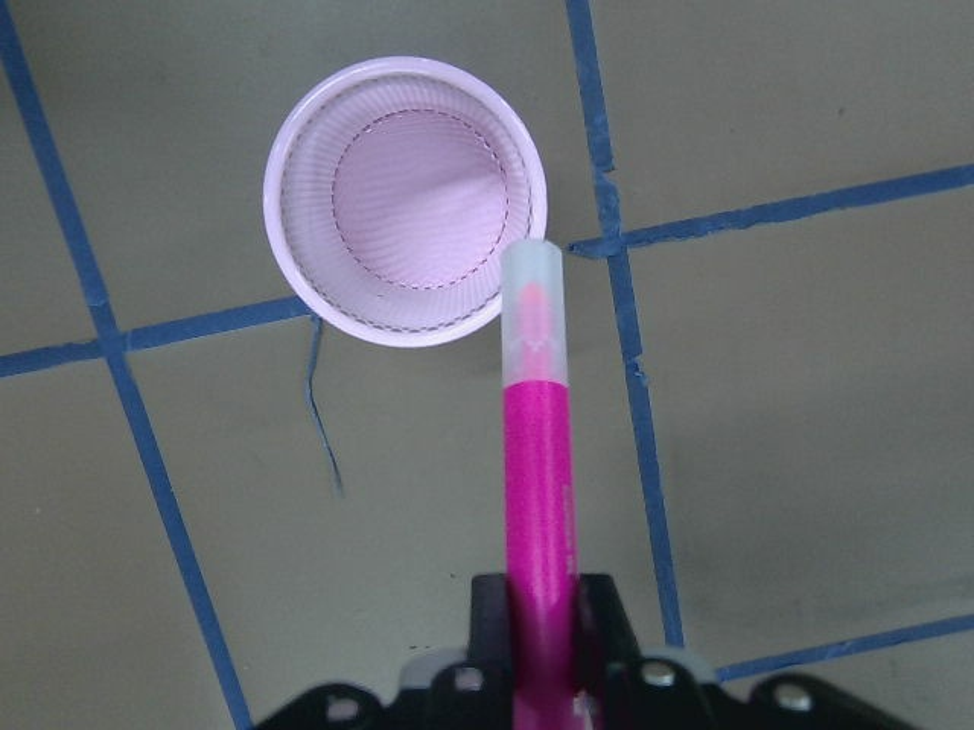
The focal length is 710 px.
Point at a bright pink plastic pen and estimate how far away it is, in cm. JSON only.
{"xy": [536, 458], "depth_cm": 15.7}
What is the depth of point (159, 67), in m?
0.300
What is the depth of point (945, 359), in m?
0.349
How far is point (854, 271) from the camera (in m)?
0.336
